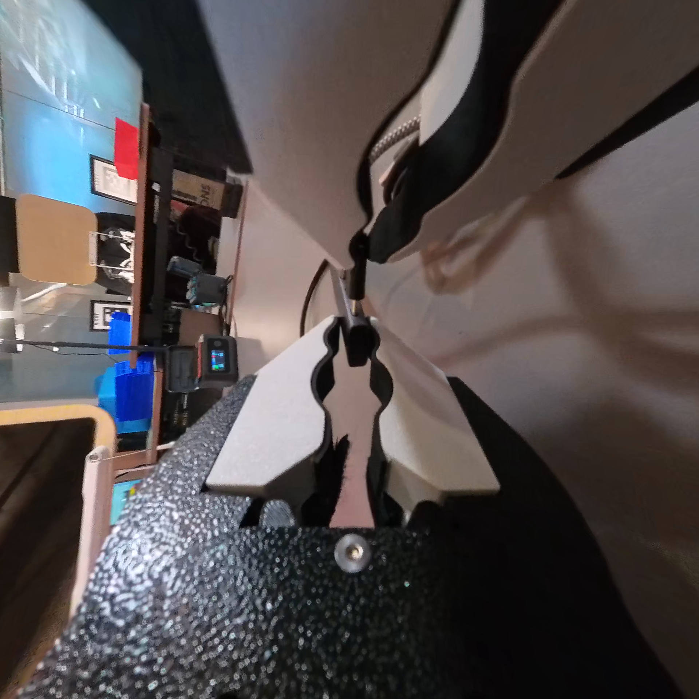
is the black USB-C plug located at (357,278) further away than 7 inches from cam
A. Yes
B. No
B.
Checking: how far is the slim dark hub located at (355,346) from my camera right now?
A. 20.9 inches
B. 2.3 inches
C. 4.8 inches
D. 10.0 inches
C.
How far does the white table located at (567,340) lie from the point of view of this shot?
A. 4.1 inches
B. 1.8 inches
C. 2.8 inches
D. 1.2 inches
A.
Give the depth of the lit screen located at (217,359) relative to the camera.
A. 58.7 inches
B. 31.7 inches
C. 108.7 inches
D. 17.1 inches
D.
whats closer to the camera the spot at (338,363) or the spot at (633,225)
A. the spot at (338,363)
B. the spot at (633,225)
B.
